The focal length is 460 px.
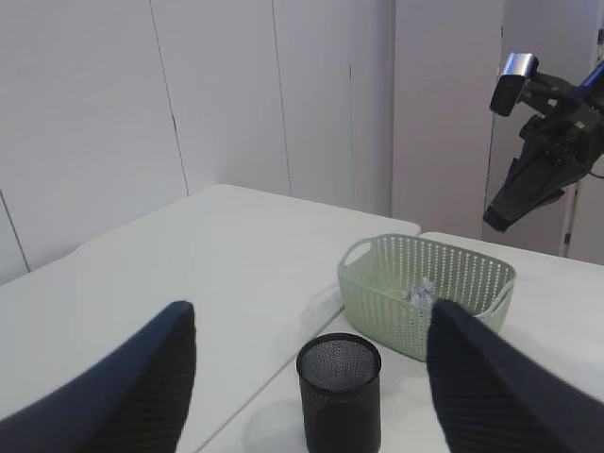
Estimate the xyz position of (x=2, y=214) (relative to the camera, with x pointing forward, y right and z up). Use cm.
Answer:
(90.2, -57.8, -0.4)

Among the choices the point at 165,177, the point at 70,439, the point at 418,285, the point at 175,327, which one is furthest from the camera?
the point at 165,177

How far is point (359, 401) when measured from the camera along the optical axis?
459mm

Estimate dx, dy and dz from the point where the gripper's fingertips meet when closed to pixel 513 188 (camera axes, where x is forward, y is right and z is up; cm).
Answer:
(36.6, 21.7, 5.7)

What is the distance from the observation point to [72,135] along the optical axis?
0.976 metres

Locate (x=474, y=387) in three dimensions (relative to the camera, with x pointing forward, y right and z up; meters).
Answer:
(0.092, 0.034, -0.034)

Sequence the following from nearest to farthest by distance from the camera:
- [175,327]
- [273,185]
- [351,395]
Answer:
[175,327] → [351,395] → [273,185]

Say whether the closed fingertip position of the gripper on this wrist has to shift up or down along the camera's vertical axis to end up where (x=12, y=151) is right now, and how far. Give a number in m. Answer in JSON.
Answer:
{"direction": "up", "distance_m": 0.147}

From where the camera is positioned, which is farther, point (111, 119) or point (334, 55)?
point (334, 55)

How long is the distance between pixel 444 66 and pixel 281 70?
2.594ft

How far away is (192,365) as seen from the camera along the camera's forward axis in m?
0.116

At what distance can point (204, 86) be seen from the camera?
1.226 meters

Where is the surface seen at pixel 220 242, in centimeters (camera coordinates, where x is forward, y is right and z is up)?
(100.0, -17.8, -6.4)

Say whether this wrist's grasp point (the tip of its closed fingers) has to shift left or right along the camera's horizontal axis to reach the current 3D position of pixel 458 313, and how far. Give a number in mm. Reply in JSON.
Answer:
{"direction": "right", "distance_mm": 34}

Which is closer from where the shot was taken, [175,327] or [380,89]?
[175,327]

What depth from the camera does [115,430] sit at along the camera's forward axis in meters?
0.074

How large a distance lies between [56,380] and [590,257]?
1830 millimetres

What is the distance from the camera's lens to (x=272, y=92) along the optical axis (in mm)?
1446

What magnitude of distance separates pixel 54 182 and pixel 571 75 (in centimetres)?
166.7

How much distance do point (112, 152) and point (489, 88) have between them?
57.61 inches

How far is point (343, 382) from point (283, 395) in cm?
11.9

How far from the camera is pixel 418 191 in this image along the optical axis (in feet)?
7.063

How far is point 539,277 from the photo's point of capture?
78.4 cm

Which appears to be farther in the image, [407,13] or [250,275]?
[407,13]

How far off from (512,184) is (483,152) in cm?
158.6

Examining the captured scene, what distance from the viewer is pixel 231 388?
0.623m

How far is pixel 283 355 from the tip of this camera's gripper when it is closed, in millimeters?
577
